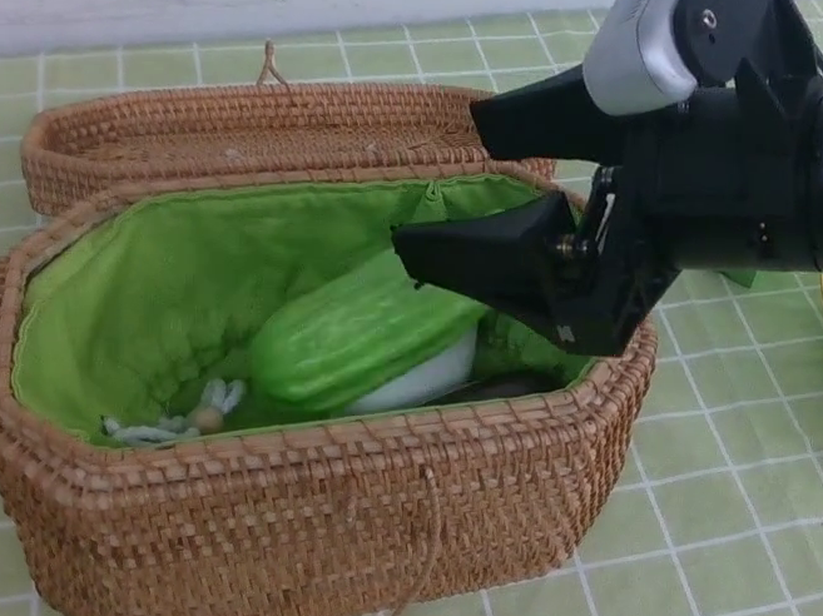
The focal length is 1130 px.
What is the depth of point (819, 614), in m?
0.547
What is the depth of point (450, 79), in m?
0.791
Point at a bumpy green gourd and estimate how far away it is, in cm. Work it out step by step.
Position in the image: (367, 327)
Endpoints: (331, 280), (387, 382)
Span in the image = √((387 − 331)² + (382 − 280)²) = 116 px
Real span ≈ 5.5 cm
Depth = focal length × real span ÷ span in the image = 1130 × 5.5 ÷ 116 = 53.6 cm
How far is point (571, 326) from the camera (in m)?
0.375
